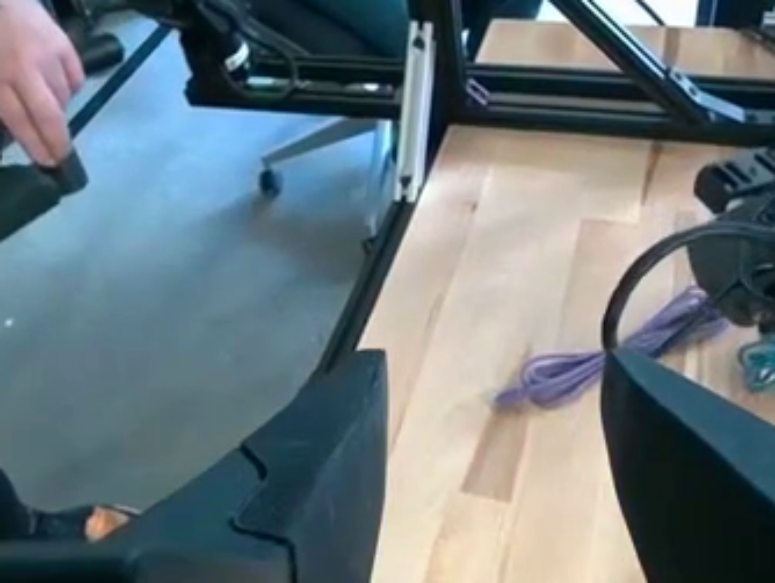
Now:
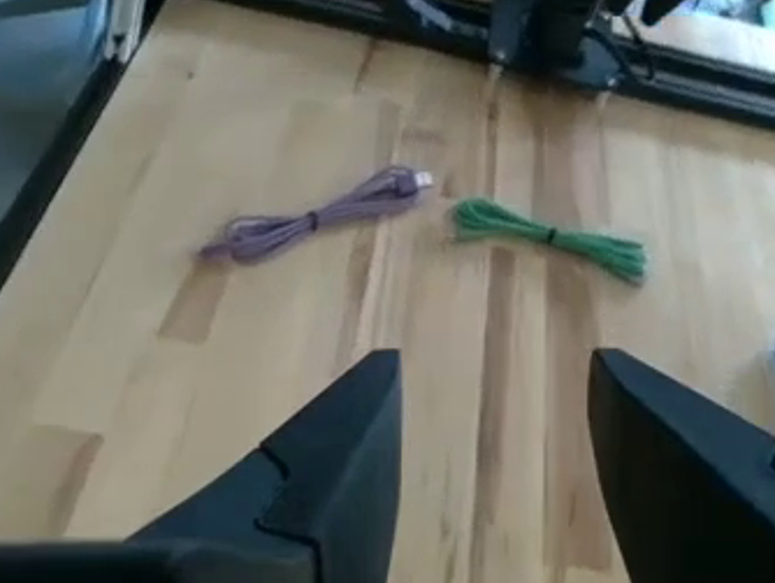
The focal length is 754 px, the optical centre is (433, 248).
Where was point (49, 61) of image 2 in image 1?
[348, 180]
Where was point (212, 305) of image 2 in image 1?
[515, 457]
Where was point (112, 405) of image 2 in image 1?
[422, 569]
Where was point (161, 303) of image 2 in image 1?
[463, 454]
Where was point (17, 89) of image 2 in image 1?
[322, 212]
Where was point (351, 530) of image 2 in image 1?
on the gripper
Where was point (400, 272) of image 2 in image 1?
hidden
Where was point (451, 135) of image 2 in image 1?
hidden
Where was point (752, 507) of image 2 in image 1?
on the gripper
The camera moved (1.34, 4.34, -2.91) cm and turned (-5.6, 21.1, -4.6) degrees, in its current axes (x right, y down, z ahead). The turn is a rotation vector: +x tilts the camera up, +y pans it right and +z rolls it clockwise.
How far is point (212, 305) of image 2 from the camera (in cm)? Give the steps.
Same point in image 1: (515, 457)
Lens distortion: small
Corrected for the turn = (515, 457) rotated by (5.6, -21.1, 4.6) degrees = (219, 379)
Parallax in y = 379 - 305 = 74 px
Pixels from centre = 379 - 248 = 131 px
Depth = (focal length * move down - pixels from centre * move ahead) / parallax = (754 * 4.34 - 131 * (-2.91)) / 74 = (3272.36 - (-381.21)) / 74 = 3653.57 / 74 = 49.4 cm
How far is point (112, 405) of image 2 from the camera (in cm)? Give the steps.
Same point in image 1: (422, 569)
Lens distortion: small
Corrected for the turn = (422, 569) rotated by (5.6, -21.1, 4.6) degrees = (110, 493)
Parallax in y = 493 - 405 = 88 px
Pixels from centre = 493 - 248 = 245 px
Depth = (focal length * move down - pixels from centre * move ahead) / parallax = (754 * 4.34 - 245 * (-2.91)) / 88 = (3272.36 - (-712.95)) / 88 = 3985.31 / 88 = 45.3 cm
